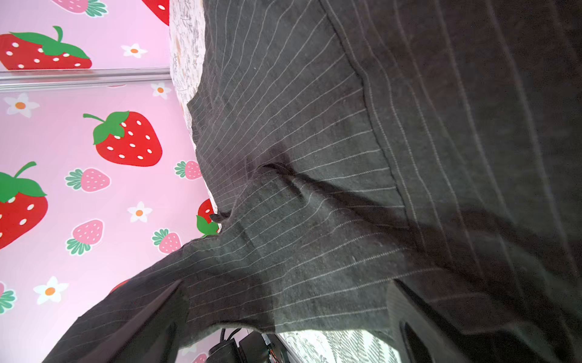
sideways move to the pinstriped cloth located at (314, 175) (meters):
right 0.024
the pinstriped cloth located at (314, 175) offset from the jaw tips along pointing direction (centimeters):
9.0
